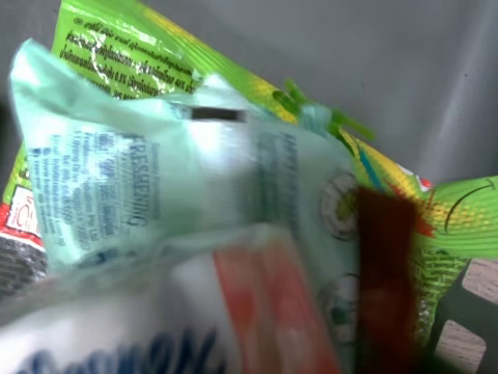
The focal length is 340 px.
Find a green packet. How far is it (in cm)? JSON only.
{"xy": [165, 166], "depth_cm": 7.2}
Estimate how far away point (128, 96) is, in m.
0.090
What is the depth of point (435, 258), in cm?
10.3
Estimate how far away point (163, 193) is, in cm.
7.1
